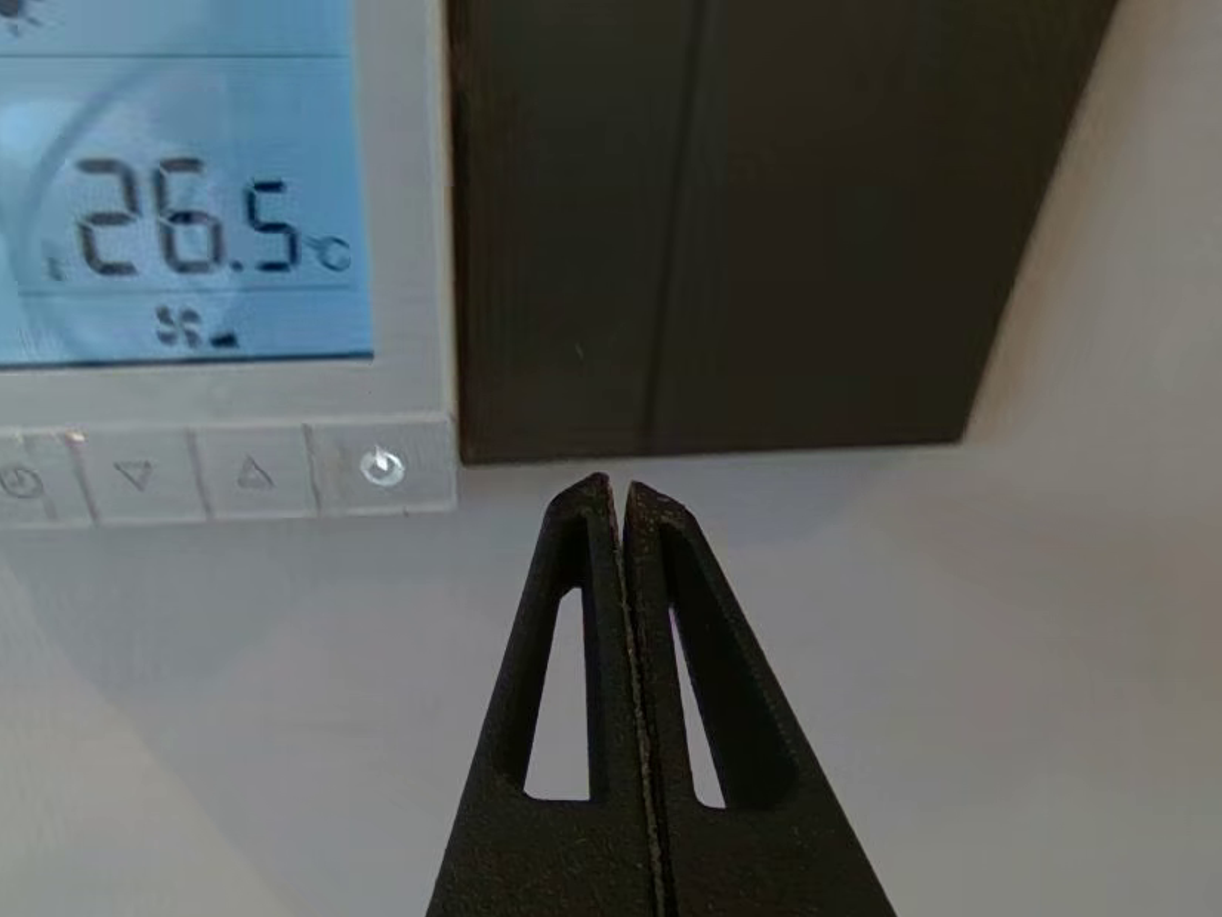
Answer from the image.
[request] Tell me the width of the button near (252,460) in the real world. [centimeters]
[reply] 1.5 cm
